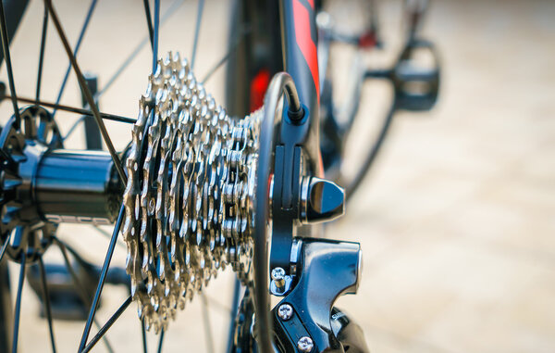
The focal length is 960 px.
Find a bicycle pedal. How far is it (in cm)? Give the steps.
Location: (416, 77)
Edges: (413, 110), (421, 40)
Span in the image = √((421 - 413)² + (110 - 40)²) = 70 px
Physical span ≈ 7.5 cm
Depth = focal length · physical span / span in the image = 960 · 7.5 / 70 = 102.9 cm
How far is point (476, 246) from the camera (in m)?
1.029
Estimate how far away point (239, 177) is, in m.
0.475
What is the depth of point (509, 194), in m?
1.190
